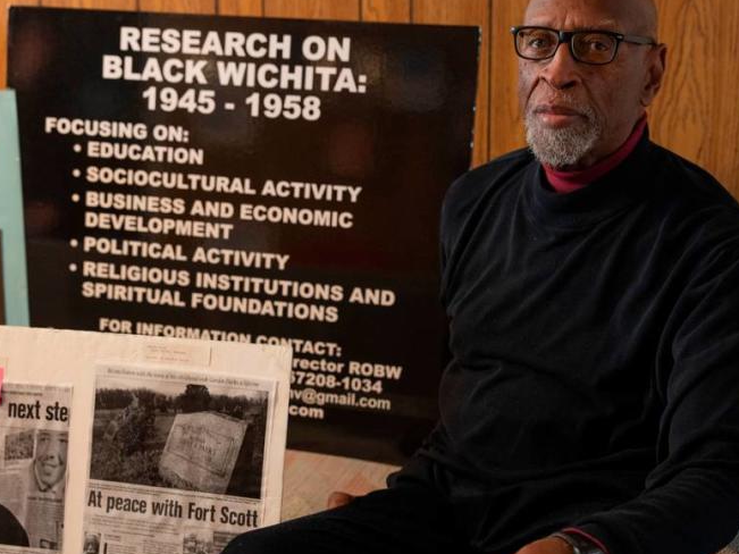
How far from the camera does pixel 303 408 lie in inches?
80.9

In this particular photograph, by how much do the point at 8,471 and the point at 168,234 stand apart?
756 mm

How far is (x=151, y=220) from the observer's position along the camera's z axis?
209 centimetres

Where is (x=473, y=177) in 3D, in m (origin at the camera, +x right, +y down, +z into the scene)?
(0.16, -0.15, 1.61)

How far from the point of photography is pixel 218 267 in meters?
2.06

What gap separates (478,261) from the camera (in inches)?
59.3

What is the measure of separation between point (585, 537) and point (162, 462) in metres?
0.60

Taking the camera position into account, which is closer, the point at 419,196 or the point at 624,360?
the point at 624,360

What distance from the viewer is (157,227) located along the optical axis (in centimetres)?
209

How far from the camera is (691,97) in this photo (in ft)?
6.06

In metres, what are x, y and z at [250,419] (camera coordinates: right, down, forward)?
(-0.16, 0.19, 1.37)

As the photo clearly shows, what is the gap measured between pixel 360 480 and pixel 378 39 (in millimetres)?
820

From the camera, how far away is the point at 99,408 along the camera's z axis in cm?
141

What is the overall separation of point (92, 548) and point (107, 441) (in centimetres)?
15

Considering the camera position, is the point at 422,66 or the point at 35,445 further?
the point at 422,66

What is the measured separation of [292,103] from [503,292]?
72 centimetres

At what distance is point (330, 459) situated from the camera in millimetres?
2045

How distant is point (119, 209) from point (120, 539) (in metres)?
0.88

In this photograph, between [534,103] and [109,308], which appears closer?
[534,103]

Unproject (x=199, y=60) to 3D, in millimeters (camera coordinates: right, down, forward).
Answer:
(-330, -419, 1999)

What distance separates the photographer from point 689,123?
1.86 m
